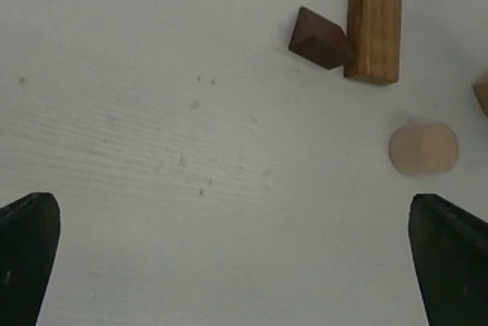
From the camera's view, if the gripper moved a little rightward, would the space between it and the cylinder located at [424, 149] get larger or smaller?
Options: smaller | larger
smaller
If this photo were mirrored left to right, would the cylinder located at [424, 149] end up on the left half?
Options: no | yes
yes
